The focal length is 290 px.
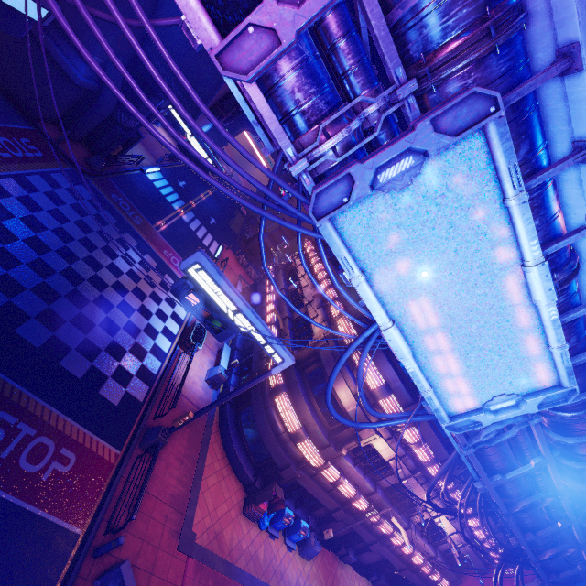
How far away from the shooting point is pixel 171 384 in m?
14.8

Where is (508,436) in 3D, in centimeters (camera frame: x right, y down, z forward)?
(684, 455, 930)

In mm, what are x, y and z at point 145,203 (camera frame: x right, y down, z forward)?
(-12310, -7432, 24391)

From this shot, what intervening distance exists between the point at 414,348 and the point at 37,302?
13.8m

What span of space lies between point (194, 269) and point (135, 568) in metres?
9.75

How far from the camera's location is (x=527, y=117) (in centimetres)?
494

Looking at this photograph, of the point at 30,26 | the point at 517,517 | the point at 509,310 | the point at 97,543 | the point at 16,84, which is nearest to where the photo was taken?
the point at 509,310

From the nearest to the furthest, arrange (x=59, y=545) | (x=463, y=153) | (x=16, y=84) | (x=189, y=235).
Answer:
(x=463, y=153)
(x=59, y=545)
(x=16, y=84)
(x=189, y=235)

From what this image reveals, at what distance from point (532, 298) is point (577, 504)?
11604 mm

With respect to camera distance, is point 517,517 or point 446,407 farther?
point 517,517

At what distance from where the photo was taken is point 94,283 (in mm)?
14766

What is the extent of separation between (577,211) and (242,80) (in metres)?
6.99

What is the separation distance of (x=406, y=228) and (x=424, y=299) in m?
1.61

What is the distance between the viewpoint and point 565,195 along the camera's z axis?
6.09 metres

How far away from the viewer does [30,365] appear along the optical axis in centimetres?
1015

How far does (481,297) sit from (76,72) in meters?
22.8

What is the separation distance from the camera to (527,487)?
1140 centimetres

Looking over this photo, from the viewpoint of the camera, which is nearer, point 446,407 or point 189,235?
point 446,407

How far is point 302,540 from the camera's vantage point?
56.0ft

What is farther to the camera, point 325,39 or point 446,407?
point 446,407

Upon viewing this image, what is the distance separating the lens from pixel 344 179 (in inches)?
188

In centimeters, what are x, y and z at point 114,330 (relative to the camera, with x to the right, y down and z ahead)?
(-866, 180, 1424)

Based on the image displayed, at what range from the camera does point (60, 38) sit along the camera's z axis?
16.2 metres
